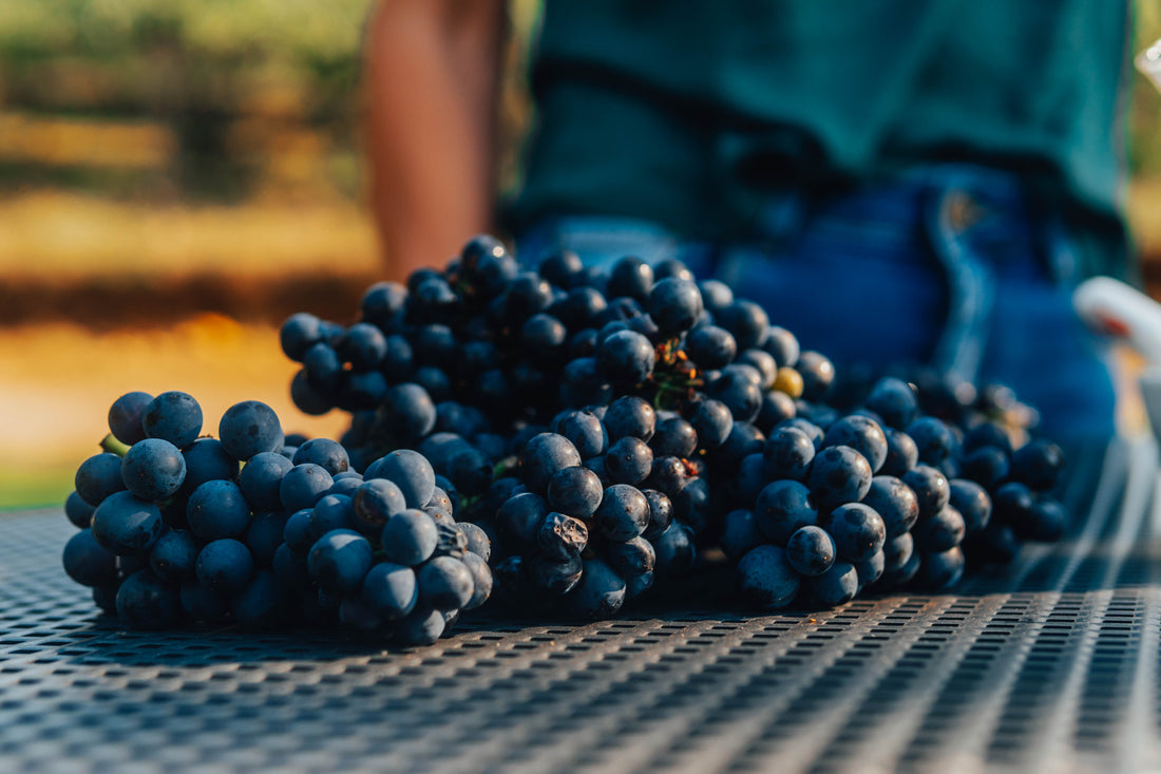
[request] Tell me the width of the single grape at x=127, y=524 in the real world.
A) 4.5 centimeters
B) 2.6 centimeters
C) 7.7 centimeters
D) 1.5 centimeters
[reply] D
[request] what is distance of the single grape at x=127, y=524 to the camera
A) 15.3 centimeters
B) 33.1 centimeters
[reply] B
